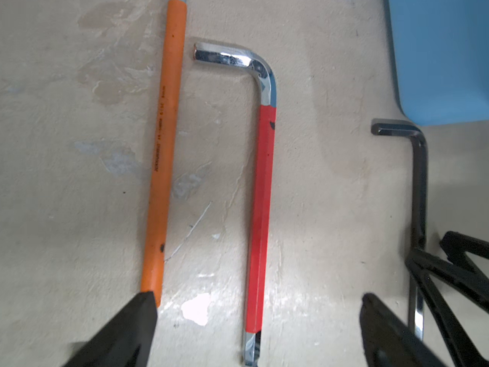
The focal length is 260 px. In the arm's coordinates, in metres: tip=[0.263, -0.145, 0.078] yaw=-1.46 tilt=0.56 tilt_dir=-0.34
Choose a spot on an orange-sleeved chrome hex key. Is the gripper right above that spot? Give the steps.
Orange-sleeved chrome hex key: pixel (162, 159)
Spot straight below the gripper: (225, 255)
Error right in the image ≈ -0.035 m
Error up in the image ≈ 0.054 m
Image right, in the arm's axes = (cos(yaw), sin(yaw)) = (cos(-1.46), sin(-1.46)) = (0.111, -0.994)
Image up, in the arm's axes = (-sin(yaw), cos(yaw)) = (0.994, 0.111)
Move = error right × image right + error up × image up = -0.035 × (0.111, -0.994) + 0.054 × (0.994, 0.111) = (0.050, 0.041) m
Target = tip + move = (0.263, -0.145) + (0.050, 0.041) = (0.313, -0.104) m
Distance to move = √(0.050² + 0.041²) = 0.065 m
Lined up (within 0.02 m)? 0.065 ≥ 0.02, so no
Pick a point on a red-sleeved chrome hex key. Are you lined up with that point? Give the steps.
Red-sleeved chrome hex key: pixel (210, 53)
Spot straight below the gripper: (225, 255)
Error right in the image ≈ -0.010 m
Error up in the image ≈ 0.110 m
Image right, in the arm's axes = (cos(yaw), sin(yaw)) = (cos(-1.46), sin(-1.46)) = (0.111, -0.994)
Image up, in the arm's axes = (-sin(yaw), cos(yaw)) = (0.994, 0.111)
Move = error right × image right + error up × image up = -0.010 × (0.111, -0.994) + 0.110 × (0.994, 0.111) = (0.108, 0.022) m
Target = tip + move = (0.263, -0.145) + (0.108, 0.022) = (0.371, -0.123) m
Distance to move = √(0.108² + 0.022²) = 0.110 m
Lined up (within 0.02 m)? 0.110 ≥ 0.02, so no
